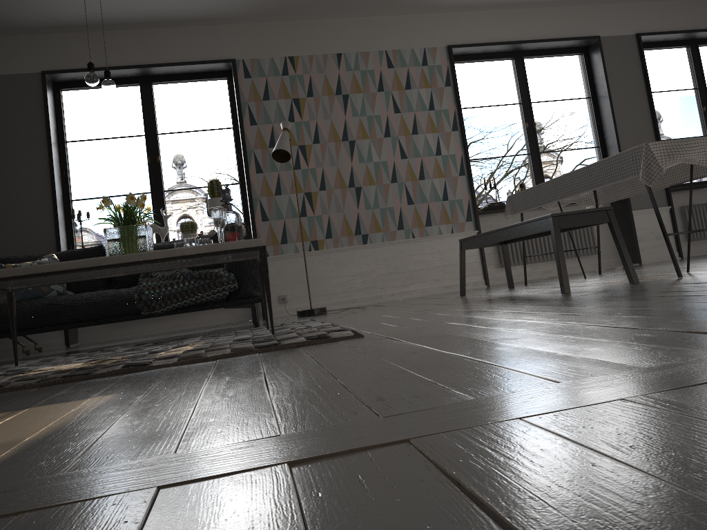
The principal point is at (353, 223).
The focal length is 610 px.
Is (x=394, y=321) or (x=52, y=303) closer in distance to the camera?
(x=394, y=321)

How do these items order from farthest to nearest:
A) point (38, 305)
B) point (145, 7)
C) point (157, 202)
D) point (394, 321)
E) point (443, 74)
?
point (443, 74)
point (157, 202)
point (145, 7)
point (38, 305)
point (394, 321)

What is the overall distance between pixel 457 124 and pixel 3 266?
4.43 metres

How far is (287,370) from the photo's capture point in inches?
66.5

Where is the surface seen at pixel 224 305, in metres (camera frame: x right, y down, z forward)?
(-0.90, 0.57, 4.24)

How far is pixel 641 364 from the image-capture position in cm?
109

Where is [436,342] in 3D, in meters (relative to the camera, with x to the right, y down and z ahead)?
(0.25, 0.36, 1.86)

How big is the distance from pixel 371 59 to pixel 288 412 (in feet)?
18.8

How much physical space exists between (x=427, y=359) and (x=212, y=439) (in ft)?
2.31

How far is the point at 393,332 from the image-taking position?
2.39 metres

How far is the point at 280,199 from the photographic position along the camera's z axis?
610 cm

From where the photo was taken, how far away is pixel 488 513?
55 centimetres

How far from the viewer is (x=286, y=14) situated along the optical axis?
243 inches

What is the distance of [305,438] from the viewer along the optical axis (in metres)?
0.88

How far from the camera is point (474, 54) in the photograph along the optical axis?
22.5 feet

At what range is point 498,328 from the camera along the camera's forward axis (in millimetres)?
2064

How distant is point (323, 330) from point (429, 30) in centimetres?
476

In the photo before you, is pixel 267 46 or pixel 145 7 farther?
pixel 267 46

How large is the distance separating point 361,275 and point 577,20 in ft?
12.6

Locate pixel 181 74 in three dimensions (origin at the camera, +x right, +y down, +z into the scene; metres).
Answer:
(-1.77, -1.53, 6.28)

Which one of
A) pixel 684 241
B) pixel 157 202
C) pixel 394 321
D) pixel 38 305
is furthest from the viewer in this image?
pixel 684 241

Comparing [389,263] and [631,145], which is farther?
[631,145]

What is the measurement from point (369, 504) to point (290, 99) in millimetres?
5889
